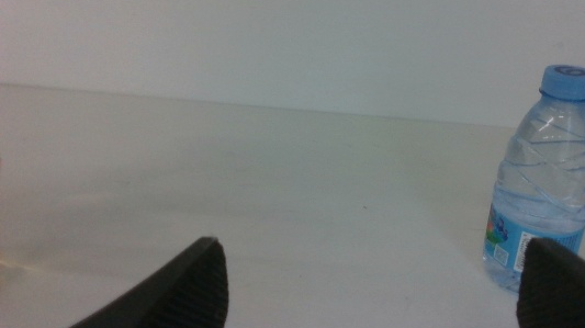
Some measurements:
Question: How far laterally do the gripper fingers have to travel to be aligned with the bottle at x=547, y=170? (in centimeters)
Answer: right 11.7 cm

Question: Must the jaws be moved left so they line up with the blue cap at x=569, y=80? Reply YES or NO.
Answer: NO

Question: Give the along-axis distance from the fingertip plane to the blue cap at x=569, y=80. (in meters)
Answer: 0.190 m

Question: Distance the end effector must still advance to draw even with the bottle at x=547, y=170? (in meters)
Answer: 0.189 m

